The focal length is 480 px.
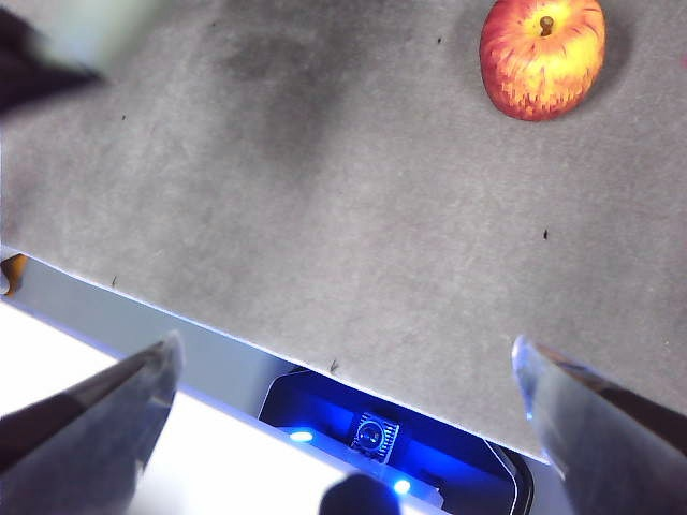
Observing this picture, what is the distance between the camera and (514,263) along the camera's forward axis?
30.5 cm

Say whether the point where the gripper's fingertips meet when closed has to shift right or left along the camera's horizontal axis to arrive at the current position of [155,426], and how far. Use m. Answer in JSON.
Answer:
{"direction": "left", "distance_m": 0.046}

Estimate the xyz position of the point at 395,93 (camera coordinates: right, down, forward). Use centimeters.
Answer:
(3.2, -12.1, 36.1)

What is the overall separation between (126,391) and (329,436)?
3.149 feet

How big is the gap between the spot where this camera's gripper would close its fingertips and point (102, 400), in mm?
63

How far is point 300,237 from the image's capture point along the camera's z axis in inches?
14.33

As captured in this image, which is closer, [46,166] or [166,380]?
[166,380]

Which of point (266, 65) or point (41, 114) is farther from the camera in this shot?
point (41, 114)

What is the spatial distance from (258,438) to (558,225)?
24.6 cm

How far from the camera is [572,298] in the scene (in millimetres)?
289

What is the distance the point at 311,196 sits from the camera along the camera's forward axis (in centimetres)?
36.8

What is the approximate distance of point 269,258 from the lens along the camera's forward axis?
0.370 metres

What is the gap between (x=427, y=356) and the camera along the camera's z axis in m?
0.312

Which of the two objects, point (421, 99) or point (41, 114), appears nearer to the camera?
point (421, 99)

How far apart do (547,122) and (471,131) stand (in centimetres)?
4.8

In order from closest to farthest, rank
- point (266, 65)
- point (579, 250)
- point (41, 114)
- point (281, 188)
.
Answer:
point (579, 250) < point (281, 188) < point (266, 65) < point (41, 114)

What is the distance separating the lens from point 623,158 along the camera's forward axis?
0.969ft

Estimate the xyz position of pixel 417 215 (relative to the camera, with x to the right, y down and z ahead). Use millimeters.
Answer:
(45, -28, 335)

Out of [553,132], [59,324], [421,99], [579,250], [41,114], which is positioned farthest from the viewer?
[41,114]

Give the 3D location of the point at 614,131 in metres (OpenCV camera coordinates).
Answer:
(0.162, -0.077, 0.300)

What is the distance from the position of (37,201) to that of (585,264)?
0.489m

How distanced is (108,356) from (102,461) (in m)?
0.356

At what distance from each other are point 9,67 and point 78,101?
1.030 feet

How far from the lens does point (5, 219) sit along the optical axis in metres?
0.488

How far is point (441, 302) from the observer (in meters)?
0.316

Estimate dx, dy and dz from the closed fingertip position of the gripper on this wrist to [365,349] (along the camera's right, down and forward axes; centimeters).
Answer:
(0.9, 3.8, 19.4)

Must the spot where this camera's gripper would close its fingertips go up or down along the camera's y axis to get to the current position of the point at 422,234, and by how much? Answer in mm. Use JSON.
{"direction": "up", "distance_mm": 41}
